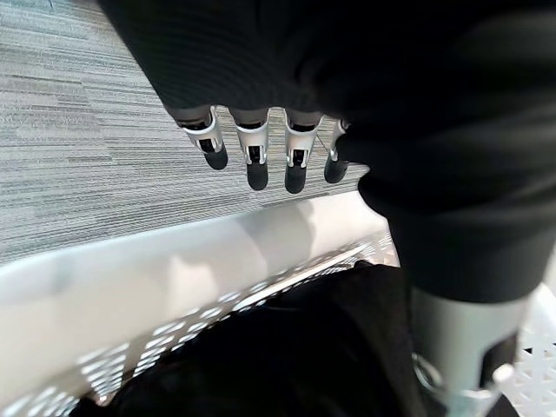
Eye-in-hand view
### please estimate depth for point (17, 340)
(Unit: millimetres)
Close to 71 mm.

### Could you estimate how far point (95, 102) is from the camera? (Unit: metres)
I'd estimate 0.629 m.

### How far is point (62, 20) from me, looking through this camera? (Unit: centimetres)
About 68.1 cm from the camera.

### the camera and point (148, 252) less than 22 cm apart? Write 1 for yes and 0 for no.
1

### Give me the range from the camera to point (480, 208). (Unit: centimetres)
4.7 cm or so.

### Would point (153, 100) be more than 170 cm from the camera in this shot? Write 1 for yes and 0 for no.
0

